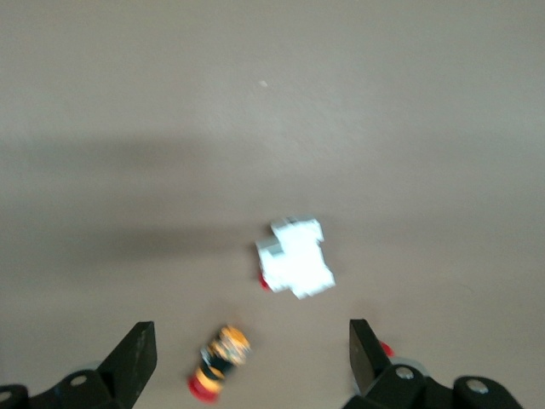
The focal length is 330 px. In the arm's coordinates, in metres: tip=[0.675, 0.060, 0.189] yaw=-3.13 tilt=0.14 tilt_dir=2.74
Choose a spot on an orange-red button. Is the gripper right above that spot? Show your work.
Orange-red button: pixel (220, 362)
Spot straight below the gripper: (239, 230)
Error right in the picture ≈ -0.026 m
Error up in the picture ≈ -0.141 m
Picture right, in the arm's axes = (cos(yaw), sin(yaw)) = (cos(-3.13), sin(-3.13)) = (-1.000, -0.012)
Picture up, in the arm's axes = (-sin(yaw), cos(yaw)) = (0.012, -1.000)
Move = error right × picture right + error up × picture up = -0.026 × (-1.000, -0.012) + (-0.141) × (0.012, -1.000) = (0.024, 0.141) m
Target = tip + move = (0.675, 0.060) + (0.024, 0.141) = (0.699, 0.201) m
Distance to move = √(0.024² + 0.141²) = 0.143 m
Lined up (within 0.02 m)? 0.143 ≥ 0.02, so no
